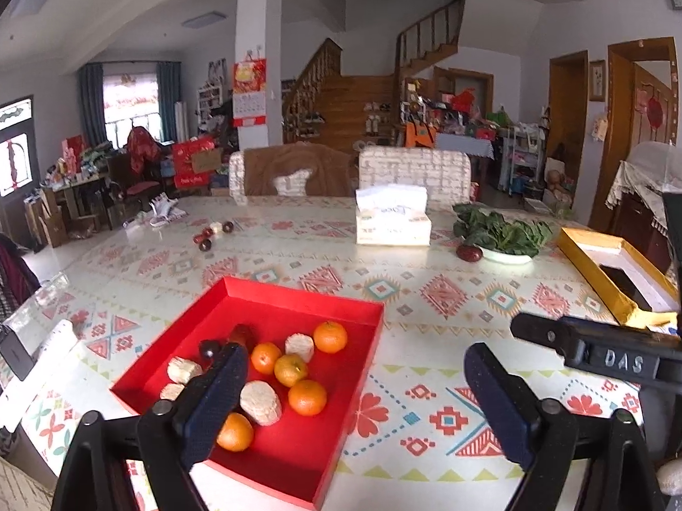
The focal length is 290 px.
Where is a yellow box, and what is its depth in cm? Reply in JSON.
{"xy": [582, 262], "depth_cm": 45.4}
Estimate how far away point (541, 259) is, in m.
0.512
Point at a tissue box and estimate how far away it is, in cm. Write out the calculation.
Position in the image: (380, 225)
Edges: (357, 226), (431, 227)
Size in pixels = sqrt((431 - 357)^2 + (227 - 226)^2) = 74 px
Actual size: about 13.9 cm
Depth = focal length * actual size / size in pixels = 290 * 13.9 / 74 = 54.5 cm
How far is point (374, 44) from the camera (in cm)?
402.1
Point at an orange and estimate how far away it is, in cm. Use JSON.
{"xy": [306, 396], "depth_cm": 23.3}
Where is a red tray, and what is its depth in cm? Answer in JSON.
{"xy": [290, 460], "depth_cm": 20.0}
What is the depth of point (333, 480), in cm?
18.8
